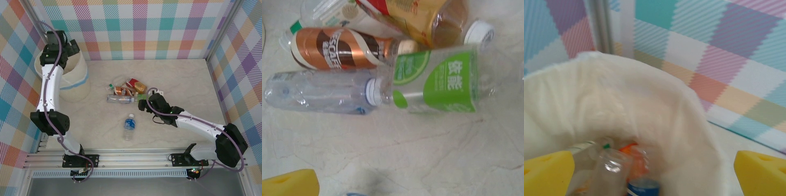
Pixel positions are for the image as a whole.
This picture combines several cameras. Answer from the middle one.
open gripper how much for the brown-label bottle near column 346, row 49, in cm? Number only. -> 4.5
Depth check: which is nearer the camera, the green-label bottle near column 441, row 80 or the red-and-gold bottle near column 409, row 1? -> green-label bottle
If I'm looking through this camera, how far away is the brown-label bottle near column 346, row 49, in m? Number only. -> 0.246
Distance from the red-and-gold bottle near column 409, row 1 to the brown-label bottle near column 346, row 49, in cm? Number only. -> 9.3
